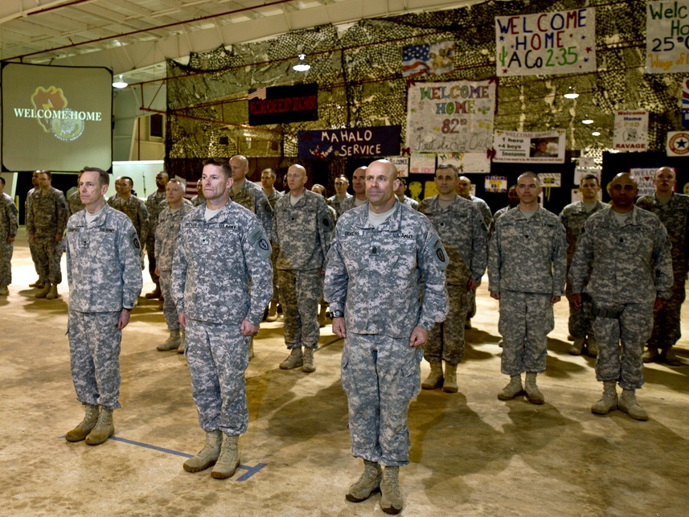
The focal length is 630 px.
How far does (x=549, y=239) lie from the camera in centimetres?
478

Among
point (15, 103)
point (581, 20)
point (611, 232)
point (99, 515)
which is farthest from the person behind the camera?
point (15, 103)

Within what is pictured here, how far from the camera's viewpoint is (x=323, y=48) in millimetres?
10237

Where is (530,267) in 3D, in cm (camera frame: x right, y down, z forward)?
(141, 7, 475)

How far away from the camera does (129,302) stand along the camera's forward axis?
392cm

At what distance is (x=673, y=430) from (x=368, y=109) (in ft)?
22.0

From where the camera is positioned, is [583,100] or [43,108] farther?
[43,108]

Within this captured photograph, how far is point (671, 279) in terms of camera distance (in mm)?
4419

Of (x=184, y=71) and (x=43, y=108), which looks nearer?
(x=184, y=71)

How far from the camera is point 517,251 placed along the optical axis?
15.8 feet

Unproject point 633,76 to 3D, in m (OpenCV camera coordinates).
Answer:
(3.63, -2.28, 7.81)

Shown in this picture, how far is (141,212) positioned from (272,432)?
559 centimetres

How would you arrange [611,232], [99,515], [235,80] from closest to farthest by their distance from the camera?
[99,515]
[611,232]
[235,80]

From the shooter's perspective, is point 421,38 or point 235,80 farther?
point 235,80

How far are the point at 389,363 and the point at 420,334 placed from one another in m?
0.21

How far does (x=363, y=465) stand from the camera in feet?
11.9

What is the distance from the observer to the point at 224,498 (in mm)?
3226

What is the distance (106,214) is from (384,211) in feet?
6.05

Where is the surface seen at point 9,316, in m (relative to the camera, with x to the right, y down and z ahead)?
(-4.23, 0.73, 8.04)

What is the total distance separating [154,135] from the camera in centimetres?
2996

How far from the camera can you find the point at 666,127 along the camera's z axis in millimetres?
7743

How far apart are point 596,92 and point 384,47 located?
125 inches

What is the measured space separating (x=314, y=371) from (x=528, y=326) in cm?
198
